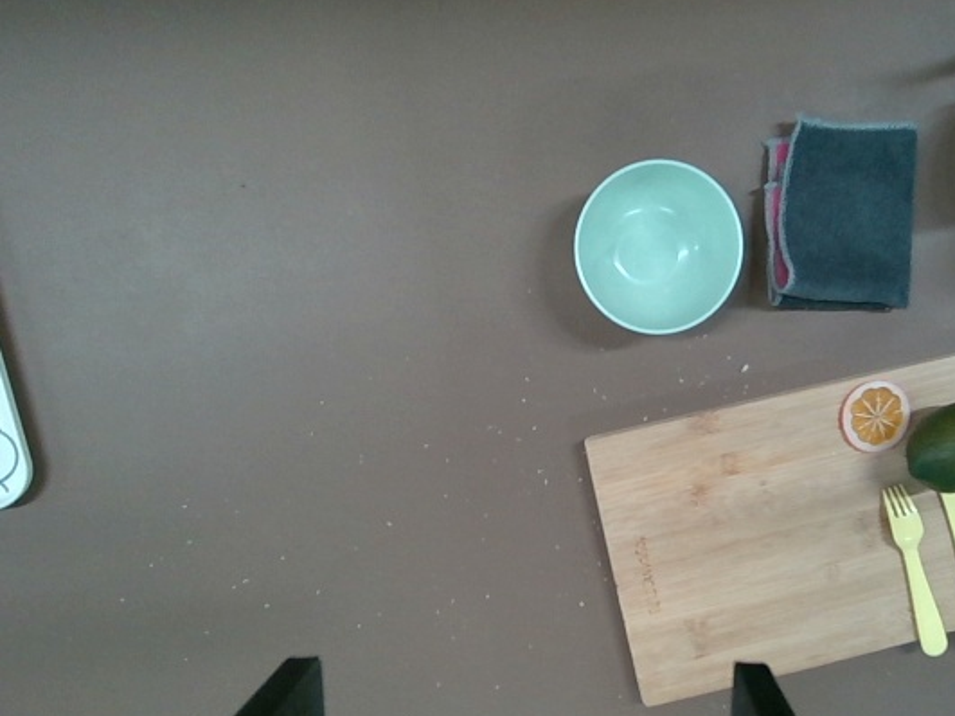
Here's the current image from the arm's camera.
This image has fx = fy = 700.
Query: Along the gripper's forward direction, how far do the fingertips have left to the wooden cutting board at <752, 553>?
[1] 40 cm
[2] 85 cm
[3] 19 cm
[4] 9 cm
Result: [1]
Query: Measure the sideways offset of the wooden cutting board at <752, 553> from the jaws.
[1] right by 16 cm
[2] left by 16 cm
Result: [1]
